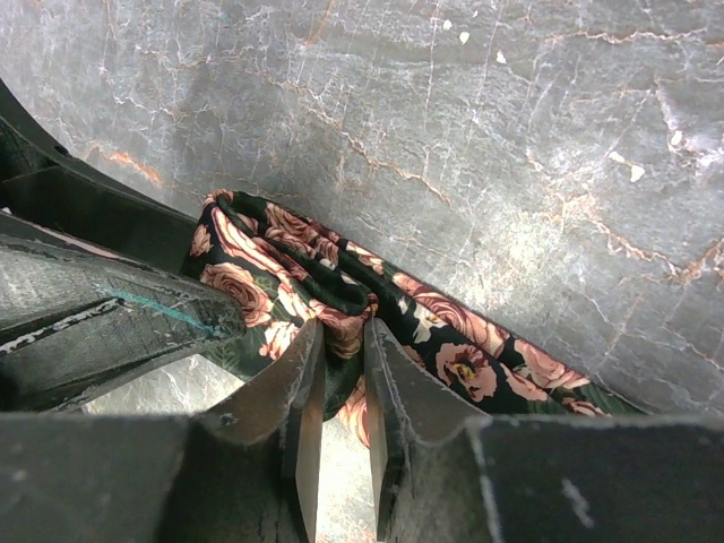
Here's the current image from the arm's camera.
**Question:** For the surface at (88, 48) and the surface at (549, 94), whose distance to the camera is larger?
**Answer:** the surface at (88, 48)

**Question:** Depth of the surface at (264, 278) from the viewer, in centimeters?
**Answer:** 14.5 centimeters

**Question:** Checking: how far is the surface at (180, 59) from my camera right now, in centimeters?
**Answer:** 22.2 centimeters

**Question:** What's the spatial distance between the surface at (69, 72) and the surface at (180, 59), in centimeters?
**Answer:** 12.1 centimeters

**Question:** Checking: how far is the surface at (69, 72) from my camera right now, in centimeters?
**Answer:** 29.3 centimeters

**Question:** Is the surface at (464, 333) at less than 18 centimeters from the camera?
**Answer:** yes

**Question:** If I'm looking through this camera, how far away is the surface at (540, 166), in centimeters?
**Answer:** 12.8 centimeters

